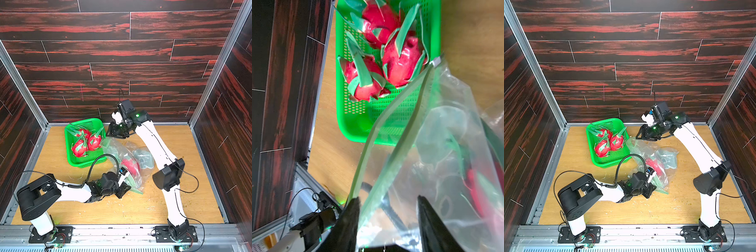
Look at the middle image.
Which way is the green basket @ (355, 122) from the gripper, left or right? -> left
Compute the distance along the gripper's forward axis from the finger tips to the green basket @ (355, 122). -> 29.6 centimetres
